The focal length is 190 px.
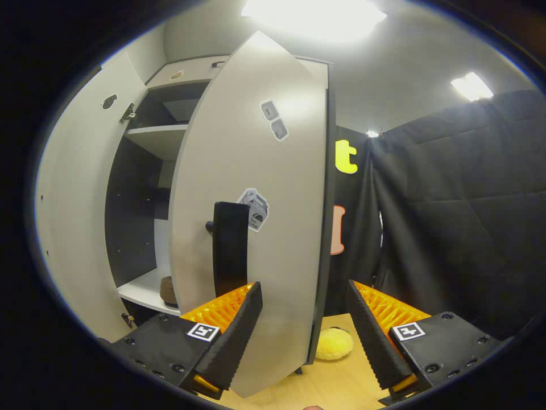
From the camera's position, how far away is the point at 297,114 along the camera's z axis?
0.300 metres

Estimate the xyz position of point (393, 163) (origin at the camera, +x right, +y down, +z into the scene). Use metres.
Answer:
(0.743, -0.306, 0.936)

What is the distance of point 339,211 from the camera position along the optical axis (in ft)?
3.273

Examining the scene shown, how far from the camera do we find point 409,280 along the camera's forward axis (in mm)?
696

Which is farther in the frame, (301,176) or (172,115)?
(172,115)

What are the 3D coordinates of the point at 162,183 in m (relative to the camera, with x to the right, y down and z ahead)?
(-0.404, -0.089, 0.568)

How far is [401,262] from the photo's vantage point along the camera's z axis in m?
0.781

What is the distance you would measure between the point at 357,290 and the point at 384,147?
1.254 meters

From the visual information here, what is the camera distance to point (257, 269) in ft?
0.854

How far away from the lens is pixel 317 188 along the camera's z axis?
303 millimetres

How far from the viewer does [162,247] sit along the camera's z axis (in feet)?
1.836

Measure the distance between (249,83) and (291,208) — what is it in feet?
0.907

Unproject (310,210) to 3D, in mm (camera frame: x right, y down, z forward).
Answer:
(61, 10, 296)

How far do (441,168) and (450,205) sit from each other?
0.228 m

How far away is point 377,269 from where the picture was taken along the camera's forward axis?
3.114 feet

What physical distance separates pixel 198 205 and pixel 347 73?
162.3 cm

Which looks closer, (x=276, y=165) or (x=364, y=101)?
(x=276, y=165)

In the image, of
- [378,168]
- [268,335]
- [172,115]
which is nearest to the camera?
[268,335]

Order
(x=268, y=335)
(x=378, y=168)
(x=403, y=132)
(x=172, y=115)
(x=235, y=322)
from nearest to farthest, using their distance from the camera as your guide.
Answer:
(x=235, y=322), (x=268, y=335), (x=172, y=115), (x=403, y=132), (x=378, y=168)

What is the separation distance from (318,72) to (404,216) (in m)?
0.922

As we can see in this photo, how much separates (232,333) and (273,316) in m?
0.238

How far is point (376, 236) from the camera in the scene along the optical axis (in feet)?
3.247

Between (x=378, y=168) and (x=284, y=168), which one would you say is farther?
(x=378, y=168)
